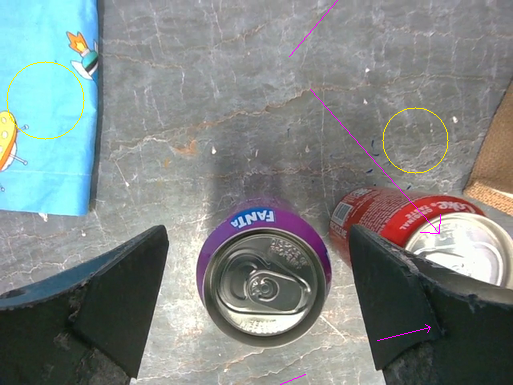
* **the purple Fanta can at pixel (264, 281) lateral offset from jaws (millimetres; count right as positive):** 4
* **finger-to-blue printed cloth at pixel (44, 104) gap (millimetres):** 195
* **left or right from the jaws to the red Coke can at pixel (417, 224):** right
